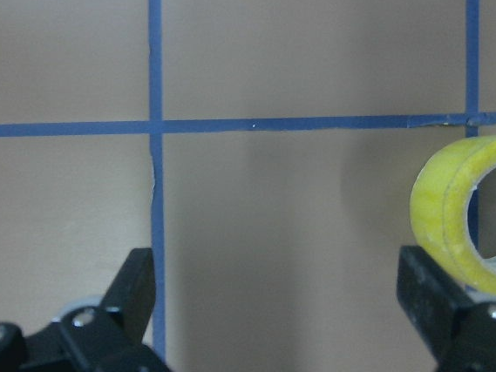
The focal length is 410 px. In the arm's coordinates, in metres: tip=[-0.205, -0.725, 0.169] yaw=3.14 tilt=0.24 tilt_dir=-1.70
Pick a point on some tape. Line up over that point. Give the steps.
Tape: at (452, 173)
Spot straight below the gripper: (259, 216)
Gap right in the picture ≈ 0.127 m
Gap up in the picture ≈ 0.031 m
Picture right, in the arm's axes = (cos(yaw), sin(yaw)) = (cos(3.14), sin(3.14)) = (-1.000, 0.002)
Picture up, in the arm's axes = (-sin(yaw), cos(yaw)) = (-0.002, -1.000)
Move = gap right × picture right + gap up × picture up = 0.127 × (-1.000, 0.002) + 0.031 × (-0.002, -1.000) = (-0.127, -0.031) m
Target = tip + move = (-0.205, -0.725) + (-0.127, -0.031) = (-0.332, -0.756) m
Length of the move = √((-0.127)² + (-0.031)²) = 0.131 m
Lined up to begin with (within 0.02 m)? 0.131 ≥ 0.02, so no
